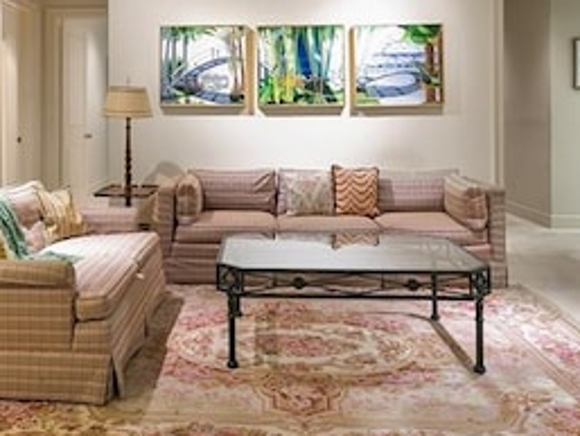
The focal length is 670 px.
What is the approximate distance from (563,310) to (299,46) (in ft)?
8.78

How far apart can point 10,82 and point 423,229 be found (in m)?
4.26

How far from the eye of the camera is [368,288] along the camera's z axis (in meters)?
4.48

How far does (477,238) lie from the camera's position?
474cm

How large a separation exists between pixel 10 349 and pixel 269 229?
87.9 inches

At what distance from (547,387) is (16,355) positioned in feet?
7.20

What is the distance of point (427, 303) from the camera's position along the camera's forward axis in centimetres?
433

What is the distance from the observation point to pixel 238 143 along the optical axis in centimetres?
553

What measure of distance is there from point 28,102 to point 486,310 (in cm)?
504

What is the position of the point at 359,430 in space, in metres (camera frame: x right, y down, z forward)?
(0.24, 0.75, 2.65)

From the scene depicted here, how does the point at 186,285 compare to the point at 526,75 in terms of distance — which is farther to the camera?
the point at 526,75

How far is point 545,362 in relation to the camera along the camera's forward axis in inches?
134

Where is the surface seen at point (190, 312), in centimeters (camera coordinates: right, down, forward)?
(-60, 54, 404)

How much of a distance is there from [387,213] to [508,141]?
3020 mm

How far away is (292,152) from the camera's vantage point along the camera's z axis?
5.55 m

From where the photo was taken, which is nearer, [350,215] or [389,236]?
[389,236]

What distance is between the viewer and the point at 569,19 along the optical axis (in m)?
7.08

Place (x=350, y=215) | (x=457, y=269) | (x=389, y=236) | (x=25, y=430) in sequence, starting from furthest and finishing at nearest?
(x=350, y=215)
(x=389, y=236)
(x=457, y=269)
(x=25, y=430)

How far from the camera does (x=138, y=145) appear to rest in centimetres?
557

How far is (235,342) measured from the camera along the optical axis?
11.1 feet

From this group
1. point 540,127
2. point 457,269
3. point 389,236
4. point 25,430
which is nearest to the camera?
point 25,430

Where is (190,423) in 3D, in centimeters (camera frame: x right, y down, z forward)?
(-38, 75, 263)

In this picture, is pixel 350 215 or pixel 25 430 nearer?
pixel 25 430
